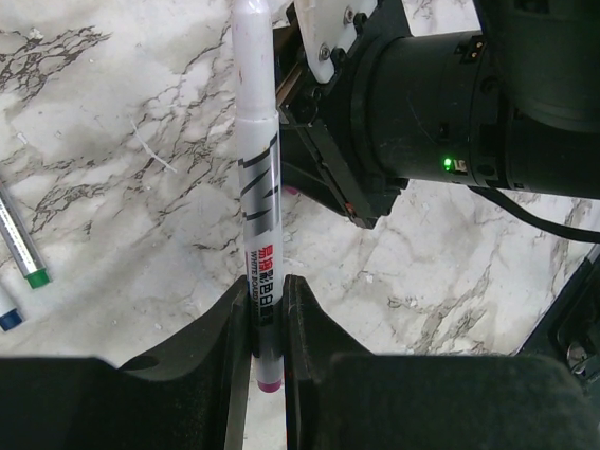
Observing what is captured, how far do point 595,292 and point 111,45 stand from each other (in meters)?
0.483

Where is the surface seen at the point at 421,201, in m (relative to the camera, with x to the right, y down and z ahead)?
(0.099, -0.019, 0.341)

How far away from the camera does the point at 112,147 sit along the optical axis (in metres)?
0.234

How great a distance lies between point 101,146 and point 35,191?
0.042 meters

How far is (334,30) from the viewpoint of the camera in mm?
148

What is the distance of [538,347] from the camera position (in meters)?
0.388

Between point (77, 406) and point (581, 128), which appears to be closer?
point (77, 406)

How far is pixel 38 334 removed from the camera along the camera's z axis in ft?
0.677

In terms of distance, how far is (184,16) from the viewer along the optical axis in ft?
0.867

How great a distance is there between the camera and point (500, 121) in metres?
0.132

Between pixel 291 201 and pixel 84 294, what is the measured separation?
0.139 meters

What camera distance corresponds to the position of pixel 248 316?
0.380 ft

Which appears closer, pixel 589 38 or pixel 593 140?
pixel 589 38

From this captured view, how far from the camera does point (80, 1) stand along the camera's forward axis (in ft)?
0.774

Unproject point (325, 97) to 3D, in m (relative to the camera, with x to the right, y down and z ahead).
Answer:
(0.009, -0.045, 0.148)

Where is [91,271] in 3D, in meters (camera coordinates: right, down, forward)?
(-0.113, 0.025, 0.221)

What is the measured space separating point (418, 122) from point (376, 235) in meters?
0.172

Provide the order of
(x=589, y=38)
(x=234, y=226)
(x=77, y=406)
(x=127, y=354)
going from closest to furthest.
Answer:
(x=77, y=406)
(x=589, y=38)
(x=127, y=354)
(x=234, y=226)

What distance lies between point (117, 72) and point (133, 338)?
6.05 inches

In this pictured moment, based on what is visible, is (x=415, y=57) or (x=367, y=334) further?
(x=367, y=334)

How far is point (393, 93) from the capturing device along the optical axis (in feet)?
0.504

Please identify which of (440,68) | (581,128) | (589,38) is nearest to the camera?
(589,38)

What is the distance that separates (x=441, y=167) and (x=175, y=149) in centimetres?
16.3
